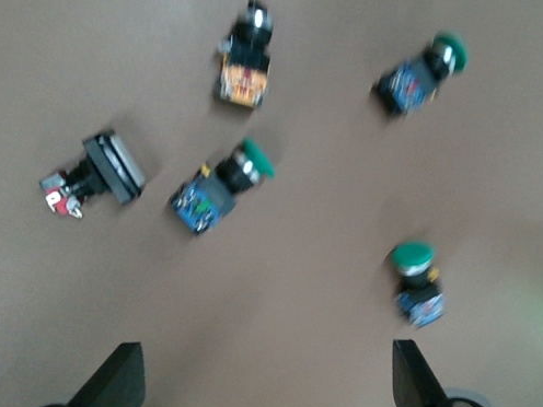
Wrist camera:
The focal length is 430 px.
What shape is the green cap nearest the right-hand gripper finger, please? Round, like a disc.
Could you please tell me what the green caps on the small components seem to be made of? The green caps seem to be made of plastic.
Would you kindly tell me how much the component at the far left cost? I'm sorry, but I can't tell its price from a photo.
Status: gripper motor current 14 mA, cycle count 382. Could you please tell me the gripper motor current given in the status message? The gripper motor current is 14 mA.
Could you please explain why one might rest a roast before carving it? Resting helps the meat keep more of its juices when it is carved.
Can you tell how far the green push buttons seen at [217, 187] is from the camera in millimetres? 313
